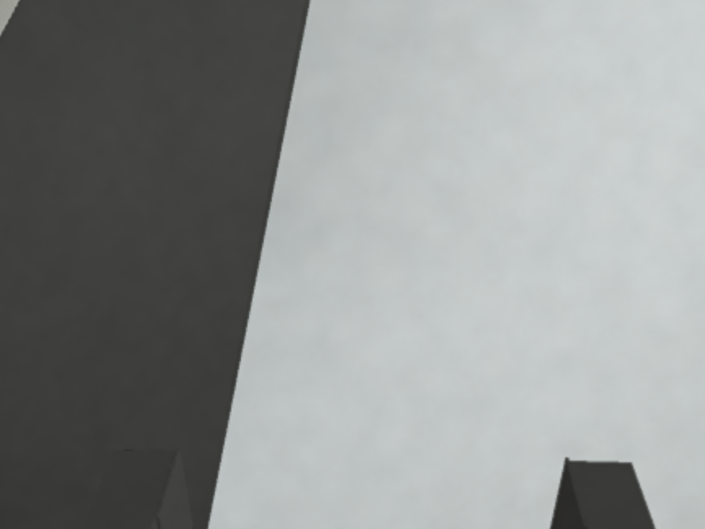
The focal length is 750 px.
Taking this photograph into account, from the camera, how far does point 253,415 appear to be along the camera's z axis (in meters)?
1.282

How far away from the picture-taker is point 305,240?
120.0 centimetres

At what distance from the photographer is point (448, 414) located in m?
1.301

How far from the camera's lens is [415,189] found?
1185 millimetres

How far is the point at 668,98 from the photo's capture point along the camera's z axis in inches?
45.85

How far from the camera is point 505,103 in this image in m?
1.154

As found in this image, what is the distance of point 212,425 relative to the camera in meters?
0.359

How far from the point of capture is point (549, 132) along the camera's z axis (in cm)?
117.0

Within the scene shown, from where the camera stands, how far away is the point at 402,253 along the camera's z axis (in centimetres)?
121.4
